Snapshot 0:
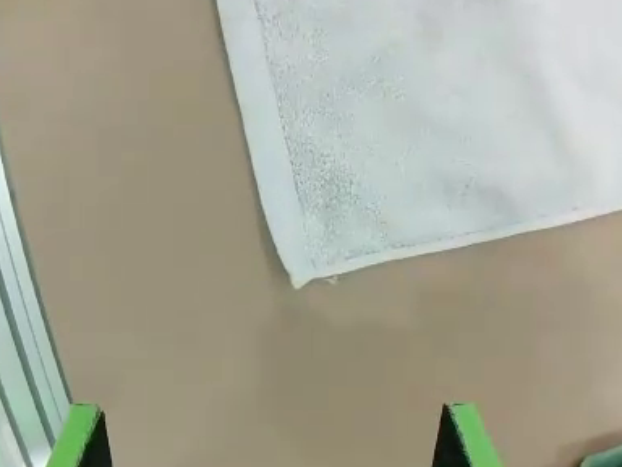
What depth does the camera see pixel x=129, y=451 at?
12.0 inches
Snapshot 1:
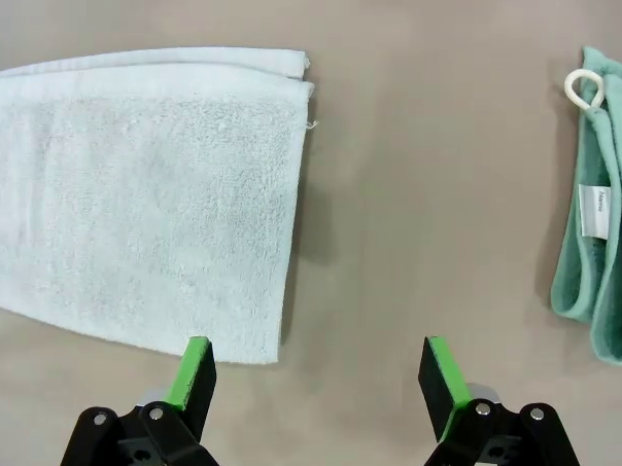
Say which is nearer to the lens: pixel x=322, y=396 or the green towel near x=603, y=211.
the green towel near x=603, y=211
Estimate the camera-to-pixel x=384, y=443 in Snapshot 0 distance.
12.9 inches
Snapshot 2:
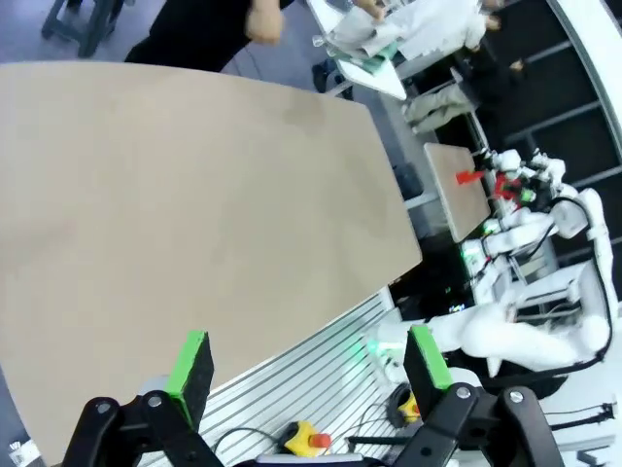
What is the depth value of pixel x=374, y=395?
40.2 inches
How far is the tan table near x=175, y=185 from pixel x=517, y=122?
189.3 inches
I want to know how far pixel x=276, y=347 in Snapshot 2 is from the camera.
24.6 inches
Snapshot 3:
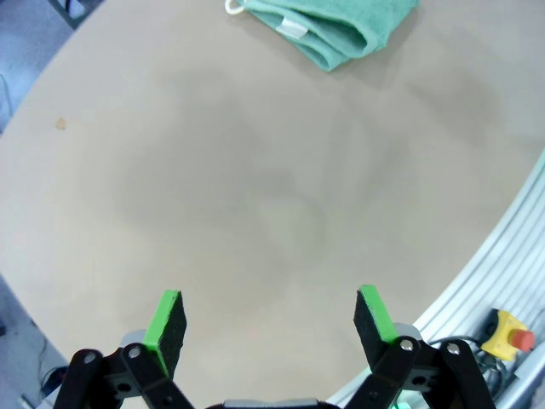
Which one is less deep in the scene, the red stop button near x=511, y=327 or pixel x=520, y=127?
pixel x=520, y=127
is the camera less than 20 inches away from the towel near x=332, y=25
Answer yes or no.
yes
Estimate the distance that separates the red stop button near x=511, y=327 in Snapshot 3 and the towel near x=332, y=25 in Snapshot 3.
21.9 inches
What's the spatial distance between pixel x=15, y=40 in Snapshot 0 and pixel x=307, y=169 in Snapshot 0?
6.3 inches
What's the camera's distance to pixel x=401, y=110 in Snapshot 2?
163.0 inches
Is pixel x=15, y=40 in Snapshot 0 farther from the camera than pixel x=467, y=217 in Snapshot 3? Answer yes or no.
no
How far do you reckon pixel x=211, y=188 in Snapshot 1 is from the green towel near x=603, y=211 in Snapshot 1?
8.9 inches
